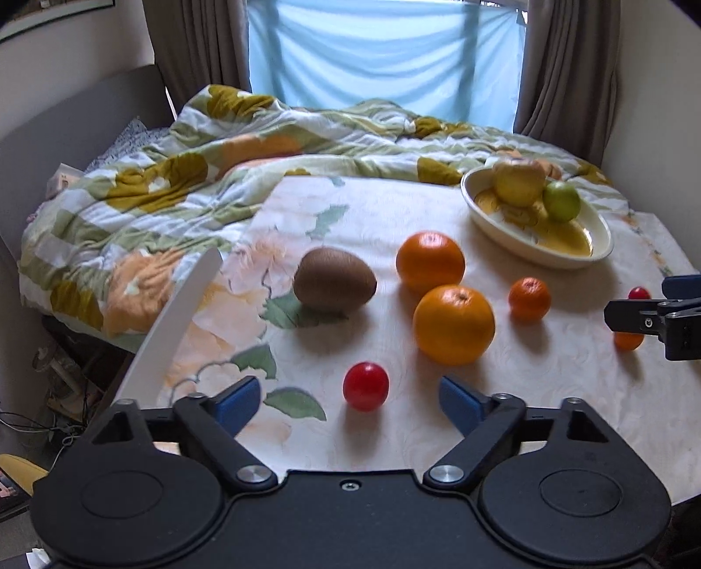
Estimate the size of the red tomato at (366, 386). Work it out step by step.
Actual size: about 3.1 cm
Endpoints: (366, 361), (366, 412)
Apparent size = 412 - 361 = 51 px
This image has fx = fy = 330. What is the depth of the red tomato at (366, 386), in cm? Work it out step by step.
Distance from the camera = focal length * actual size / apparent size = 330 * 3.1 / 51 = 20.1 cm
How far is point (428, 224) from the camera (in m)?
0.335
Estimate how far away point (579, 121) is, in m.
1.020
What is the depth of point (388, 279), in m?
0.278
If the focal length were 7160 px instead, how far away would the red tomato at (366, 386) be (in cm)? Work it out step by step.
Distance from the camera = focal length * actual size / apparent size = 7160 * 3.1 / 51 = 435.2 cm
